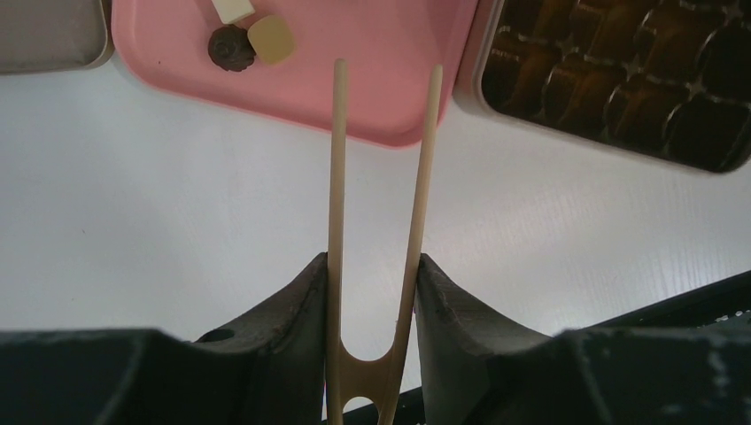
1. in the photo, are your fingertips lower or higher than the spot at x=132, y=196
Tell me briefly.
The fingertips are lower in the photo.
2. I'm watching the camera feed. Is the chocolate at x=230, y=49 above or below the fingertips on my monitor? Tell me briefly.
The chocolate at x=230, y=49 appears above the fingertips in the camera image.
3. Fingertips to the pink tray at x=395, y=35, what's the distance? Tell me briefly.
From the end effector fingertips to the pink tray at x=395, y=35 it is 18cm.
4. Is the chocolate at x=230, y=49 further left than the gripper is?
Yes.
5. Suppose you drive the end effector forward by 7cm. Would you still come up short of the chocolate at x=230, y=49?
Yes.
